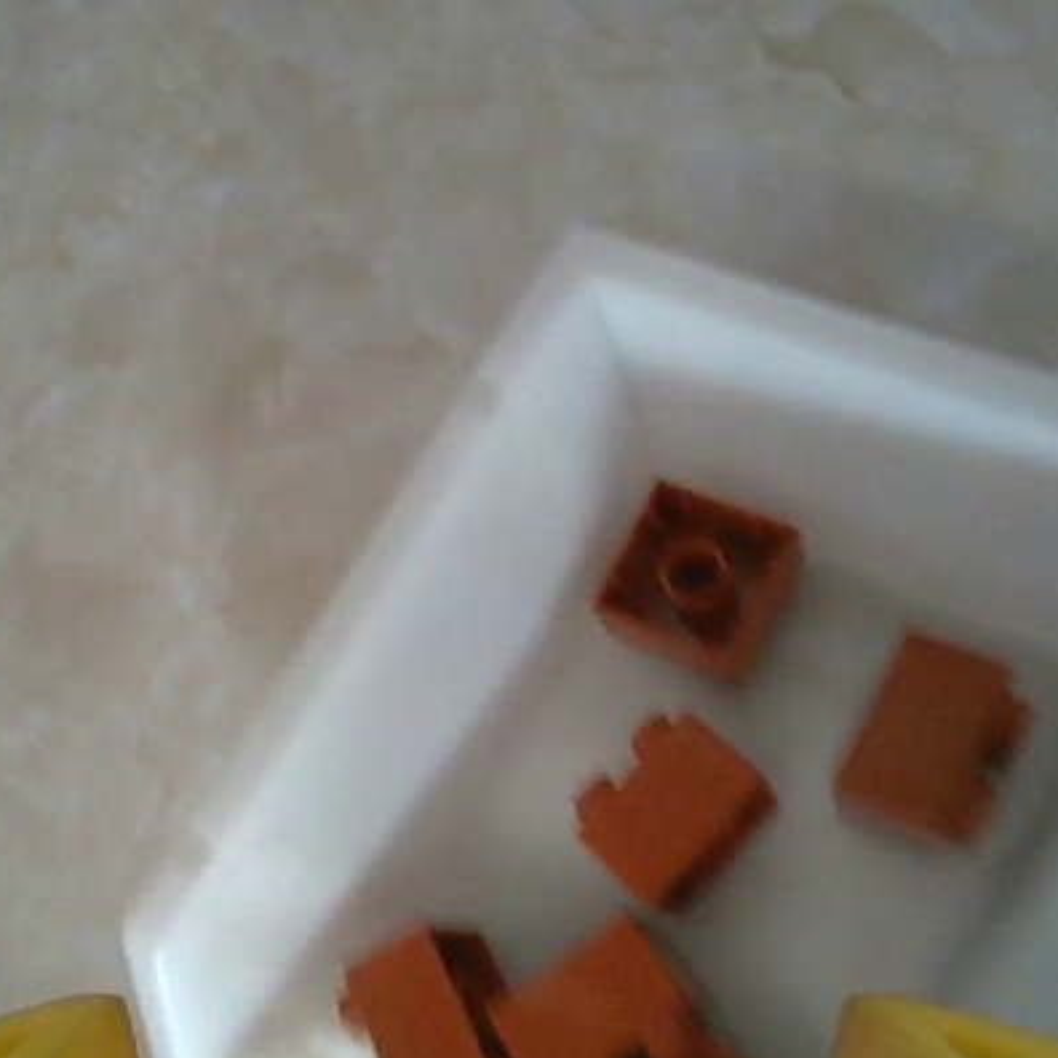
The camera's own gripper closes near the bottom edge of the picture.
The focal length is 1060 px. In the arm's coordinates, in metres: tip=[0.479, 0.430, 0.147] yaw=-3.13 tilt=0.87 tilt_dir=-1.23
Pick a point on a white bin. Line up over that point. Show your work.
White bin: pixel (324, 701)
Going straight down, the gripper lands at: (690, 1050)
Offset right in the picture ~ -0.045 m
Offset up in the picture ~ 0.053 m
Picture right, in the arm's axes = (cos(yaw), sin(yaw)) = (cos(-3.13), sin(-3.13)) = (-1.000, -0.012)
Picture up, in the arm's axes = (-sin(yaw), cos(yaw)) = (0.012, -1.000)
Move = offset right * picture right + offset up * picture up = -0.045 * (-1.000, -0.012) + 0.053 * (0.012, -1.000) = (0.046, -0.052) m
Goal = tip + move = (0.479, 0.430) + (0.046, -0.052) = (0.525, 0.378) m
Distance to move = sqrt(0.046**2 + (-0.052)**2) = 0.069 m
Lined up to begin with (within 0.02 m)? 0.069 >= 0.02, so no
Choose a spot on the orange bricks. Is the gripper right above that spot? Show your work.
Orange bricks: pixel (695, 575)
Going straight down, the gripper lands at: (690, 1050)
Offset right in the picture ~ 0.007 m
Offset up in the picture ~ 0.091 m
Picture right, in the arm's axes = (cos(yaw), sin(yaw)) = (cos(-3.13), sin(-3.13)) = (-1.000, -0.012)
Picture up, in the arm's axes = (-sin(yaw), cos(yaw)) = (0.012, -1.000)
Move = offset right * picture right + offset up * picture up = 0.007 * (-1.000, -0.012) + 0.091 * (0.012, -1.000) = (-0.006, -0.091) m
Goal = tip + move = (0.479, 0.430) + (-0.006, -0.091) = (0.473, 0.339) m
Distance to move = sqrt((-0.006)**2 + (-0.091)**2) = 0.091 m
Lined up (within 0.02 m)? 0.091 >= 0.02, so no
